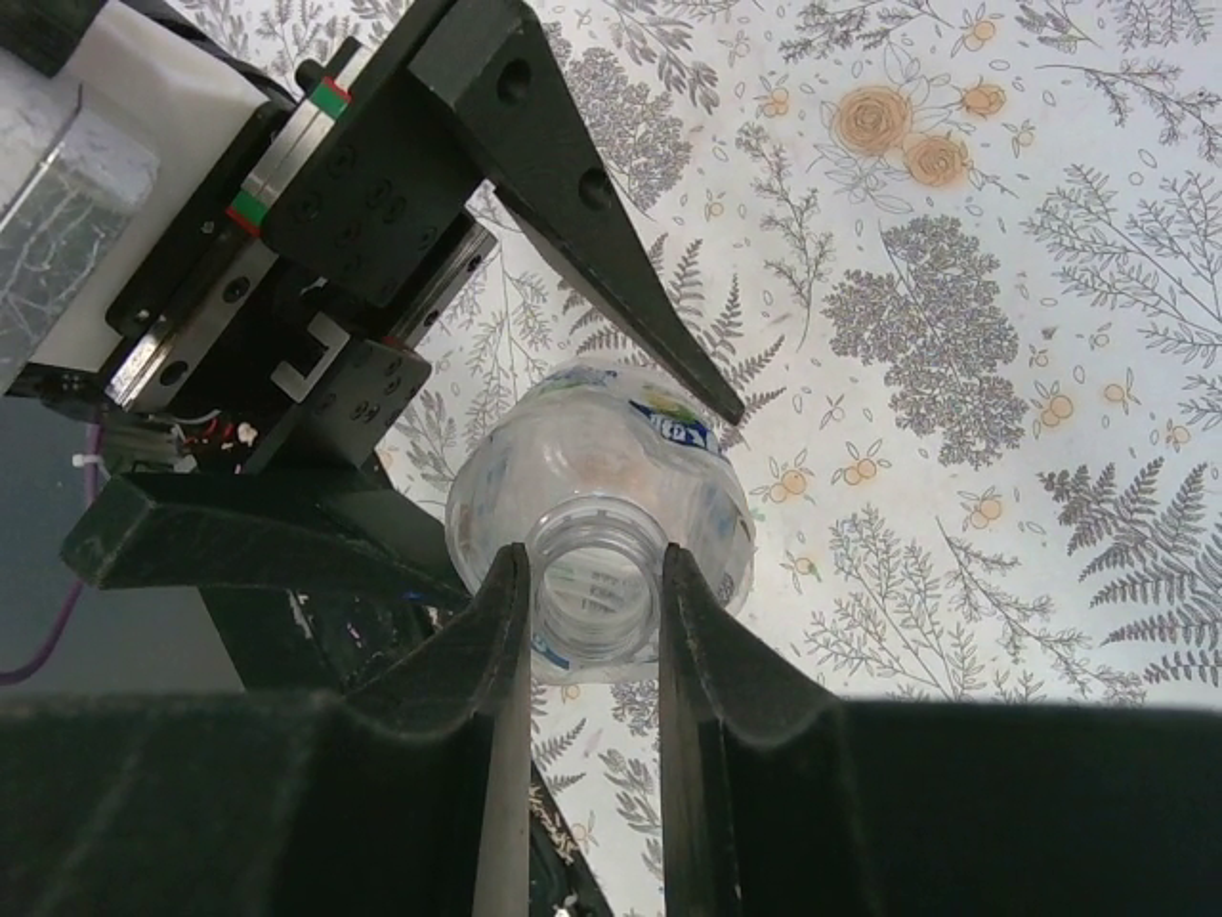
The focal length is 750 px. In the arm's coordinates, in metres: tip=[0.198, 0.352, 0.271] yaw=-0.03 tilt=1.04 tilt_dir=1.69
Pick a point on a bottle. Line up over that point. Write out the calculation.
Bottle: at (604, 469)
Spot straight below the gripper: (604, 563)
Offset right in the picture ≈ -0.003 m
Offset up in the picture ≈ 0.020 m
Picture right, in the arm's axes = (cos(yaw), sin(yaw)) = (cos(-0.03), sin(-0.03)) = (1.000, -0.030)
Picture up, in the arm's axes = (-sin(yaw), cos(yaw)) = (0.030, 1.000)
Move = offset right × picture right + offset up × picture up = -0.003 × (1.000, -0.030) + 0.020 × (0.030, 1.000) = (-0.002, 0.020) m
New position = tip + move = (0.198, 0.352) + (-0.002, 0.020) = (0.196, 0.372) m
Distance to move = √((-0.002)² + 0.020²) = 0.02010 m
Lined up already (within 0.02 m)? 0.02010 ≥ 0.02, so no
